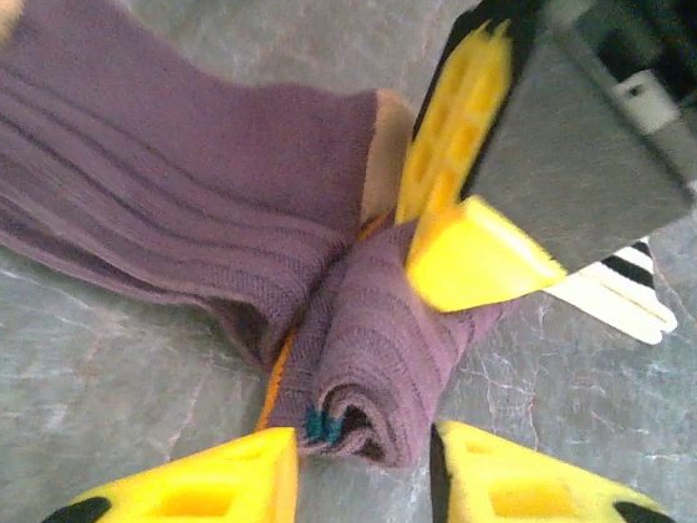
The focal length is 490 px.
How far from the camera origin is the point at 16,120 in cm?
13.5

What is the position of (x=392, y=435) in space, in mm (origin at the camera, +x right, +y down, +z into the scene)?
(10, 38, 107)

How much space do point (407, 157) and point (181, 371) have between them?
87 millimetres

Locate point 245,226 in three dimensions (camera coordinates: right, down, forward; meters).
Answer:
(-0.030, -0.010, 0.144)

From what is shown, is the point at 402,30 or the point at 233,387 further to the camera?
the point at 402,30

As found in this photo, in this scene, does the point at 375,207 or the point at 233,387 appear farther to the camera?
the point at 375,207

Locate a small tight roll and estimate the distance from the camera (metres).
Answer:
(374,374), 0.107 metres

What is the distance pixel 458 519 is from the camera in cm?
6.3

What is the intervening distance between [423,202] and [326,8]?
0.138 metres

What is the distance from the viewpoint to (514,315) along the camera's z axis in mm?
189

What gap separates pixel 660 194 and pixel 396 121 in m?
0.078

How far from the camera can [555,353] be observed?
0.625ft

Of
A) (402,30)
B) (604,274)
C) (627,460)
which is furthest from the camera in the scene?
(402,30)

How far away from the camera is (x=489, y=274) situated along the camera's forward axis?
117mm

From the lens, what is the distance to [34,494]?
0.102 meters

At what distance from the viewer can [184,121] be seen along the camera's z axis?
0.160m

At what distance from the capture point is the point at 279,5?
0.206 metres

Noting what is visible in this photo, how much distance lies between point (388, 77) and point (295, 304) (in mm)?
133
